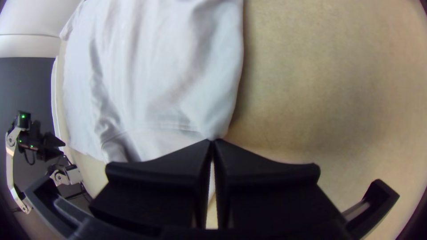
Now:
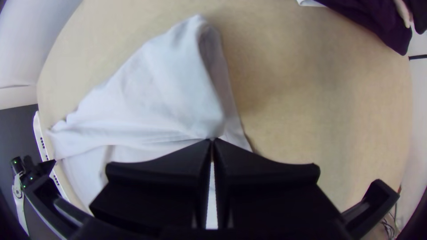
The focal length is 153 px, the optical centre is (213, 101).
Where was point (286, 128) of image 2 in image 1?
[257, 17]
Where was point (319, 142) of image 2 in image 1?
[312, 48]
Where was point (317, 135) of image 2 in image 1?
[308, 37]
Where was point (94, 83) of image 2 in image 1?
[104, 8]
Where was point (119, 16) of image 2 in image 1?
out of view
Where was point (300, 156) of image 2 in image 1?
[279, 63]
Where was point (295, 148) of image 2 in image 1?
[271, 47]
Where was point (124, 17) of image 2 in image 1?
out of view
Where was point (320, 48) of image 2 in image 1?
out of view
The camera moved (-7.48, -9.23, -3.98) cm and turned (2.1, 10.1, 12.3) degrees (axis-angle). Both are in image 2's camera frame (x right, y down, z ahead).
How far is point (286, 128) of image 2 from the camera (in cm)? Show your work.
In image 1: (257, 17)
Lens distortion: too large to triangulate
Estimated depth ≈ 14.6 cm
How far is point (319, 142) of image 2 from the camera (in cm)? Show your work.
In image 1: (312, 48)
Lens distortion: too large to triangulate
Estimated depth ≈ 13.8 cm
